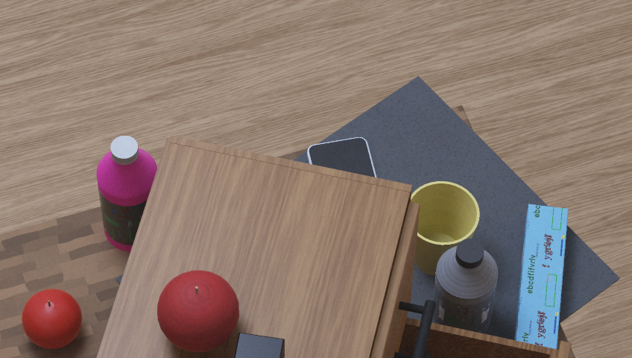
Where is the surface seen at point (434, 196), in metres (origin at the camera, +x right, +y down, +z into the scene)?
(0.135, 0.020, 2.499)

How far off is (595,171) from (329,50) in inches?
18.99

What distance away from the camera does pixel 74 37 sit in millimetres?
3636

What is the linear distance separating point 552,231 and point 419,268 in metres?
0.157

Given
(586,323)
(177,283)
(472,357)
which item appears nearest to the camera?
(177,283)

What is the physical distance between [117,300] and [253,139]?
1.428m

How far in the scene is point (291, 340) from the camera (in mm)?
2101

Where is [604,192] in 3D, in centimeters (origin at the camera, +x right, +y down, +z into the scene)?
(45.8, 2.2, 349.1)

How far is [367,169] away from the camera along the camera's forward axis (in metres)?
2.590

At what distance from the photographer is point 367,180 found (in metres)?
2.195

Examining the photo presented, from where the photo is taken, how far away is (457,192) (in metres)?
2.486

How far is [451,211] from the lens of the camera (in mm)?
2515

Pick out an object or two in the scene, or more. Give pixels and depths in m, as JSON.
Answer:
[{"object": "bottle", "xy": [465, 287], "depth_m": 2.386}, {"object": "cup", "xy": [443, 221], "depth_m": 2.533}]

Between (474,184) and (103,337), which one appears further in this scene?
(474,184)

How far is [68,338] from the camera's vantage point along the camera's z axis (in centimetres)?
244.2

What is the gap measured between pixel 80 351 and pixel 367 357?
0.492m

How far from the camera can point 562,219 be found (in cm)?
252.7

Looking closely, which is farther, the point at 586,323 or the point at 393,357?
the point at 586,323
